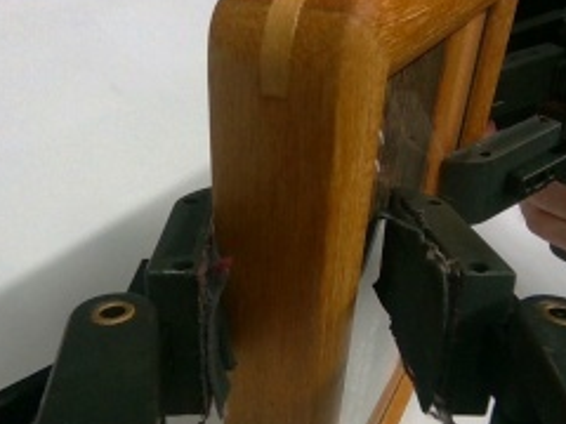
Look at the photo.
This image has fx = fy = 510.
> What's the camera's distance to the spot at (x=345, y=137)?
6.5 cm
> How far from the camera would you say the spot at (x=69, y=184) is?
23.9 cm
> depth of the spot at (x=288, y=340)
8.3 cm
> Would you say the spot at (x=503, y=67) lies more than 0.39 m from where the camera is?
no
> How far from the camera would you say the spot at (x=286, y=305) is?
8.1 cm
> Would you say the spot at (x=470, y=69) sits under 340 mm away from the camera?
yes
